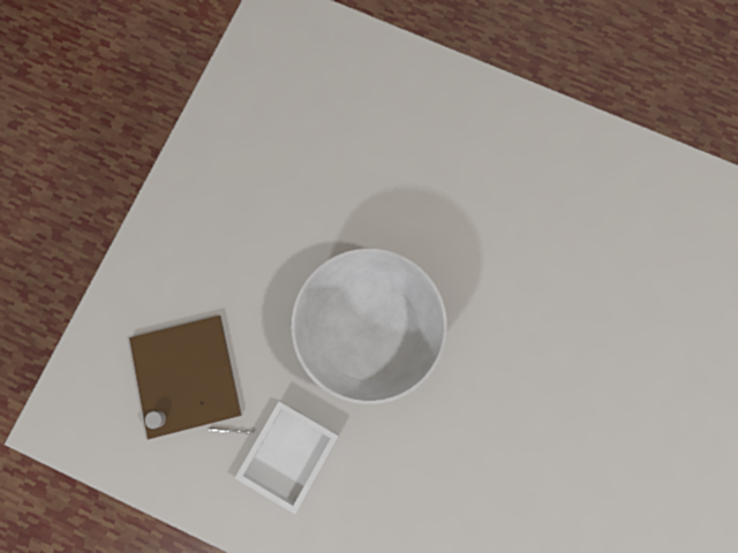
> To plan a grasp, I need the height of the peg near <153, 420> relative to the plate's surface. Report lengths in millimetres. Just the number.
18
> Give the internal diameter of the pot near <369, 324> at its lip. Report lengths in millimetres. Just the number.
200
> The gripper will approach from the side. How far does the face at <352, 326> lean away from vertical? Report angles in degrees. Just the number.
90
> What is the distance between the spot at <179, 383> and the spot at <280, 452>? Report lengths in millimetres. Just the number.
177
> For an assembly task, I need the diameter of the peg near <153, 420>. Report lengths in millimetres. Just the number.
22
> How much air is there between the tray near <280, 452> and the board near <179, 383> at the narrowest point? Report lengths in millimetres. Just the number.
39
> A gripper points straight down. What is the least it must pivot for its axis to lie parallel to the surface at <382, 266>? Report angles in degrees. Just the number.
21
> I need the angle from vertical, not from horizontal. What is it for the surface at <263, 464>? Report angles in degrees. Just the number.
90
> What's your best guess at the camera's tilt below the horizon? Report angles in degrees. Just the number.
80
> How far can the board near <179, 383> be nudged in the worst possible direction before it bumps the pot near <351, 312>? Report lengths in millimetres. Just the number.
116
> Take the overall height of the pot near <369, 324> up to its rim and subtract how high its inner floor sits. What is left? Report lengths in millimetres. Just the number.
80
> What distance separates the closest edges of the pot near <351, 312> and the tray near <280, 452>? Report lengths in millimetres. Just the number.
58
